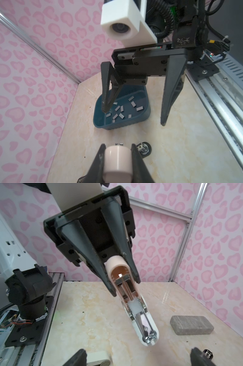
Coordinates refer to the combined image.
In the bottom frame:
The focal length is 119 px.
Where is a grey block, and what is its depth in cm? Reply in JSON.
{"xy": [192, 325], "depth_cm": 44.7}
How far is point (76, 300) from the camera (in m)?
0.483
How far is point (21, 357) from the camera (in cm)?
28.0
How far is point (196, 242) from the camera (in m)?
0.747
